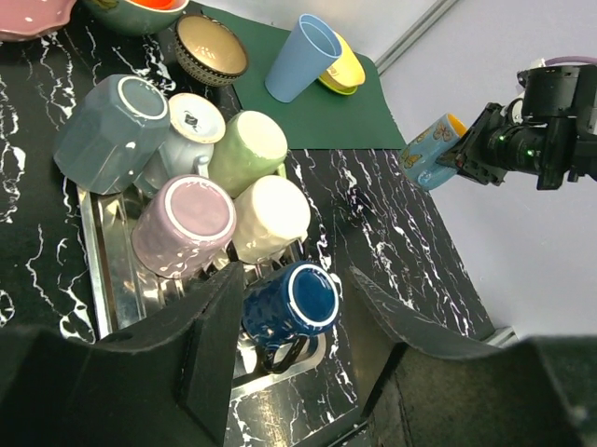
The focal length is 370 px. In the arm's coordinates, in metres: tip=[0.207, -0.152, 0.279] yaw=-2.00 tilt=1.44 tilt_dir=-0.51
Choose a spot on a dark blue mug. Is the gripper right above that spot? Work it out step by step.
Dark blue mug: at (291, 305)
Spot straight below the gripper: (131, 370)
Offset right in the picture ≈ 0.123 m
Offset up in the picture ≈ 0.065 m
Picture right, in the arm's axes = (cos(yaw), sin(yaw)) = (cos(-2.00), sin(-2.00)) = (-0.416, -0.909)
Picture up, in the arm's axes = (-sin(yaw), cos(yaw)) = (0.909, -0.416)
Move = offset right * picture right + offset up * picture up = 0.123 * (-0.416, -0.909) + 0.065 * (0.909, -0.416) = (0.008, -0.139) m
Goal = tip + move = (0.207, -0.152) + (0.008, -0.139) = (0.215, -0.291) m
Distance to move = sqrt(0.008^2 + (-0.139)^2) = 0.139 m
Lined up (within 0.02 m)? 0.139 >= 0.02, so no
